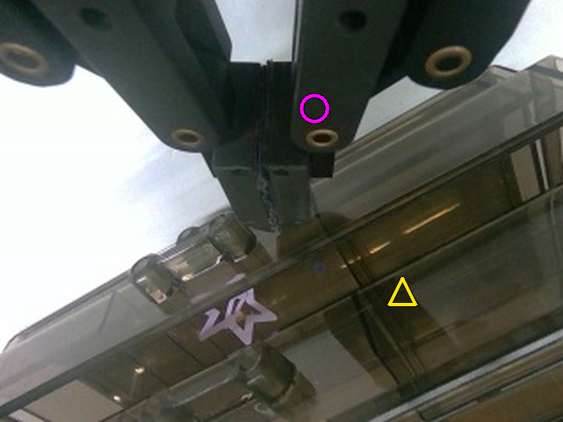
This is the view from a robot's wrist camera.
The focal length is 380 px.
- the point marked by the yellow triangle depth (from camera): 9 cm.
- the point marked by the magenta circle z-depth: 6 cm.
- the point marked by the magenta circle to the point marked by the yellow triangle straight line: 5 cm.
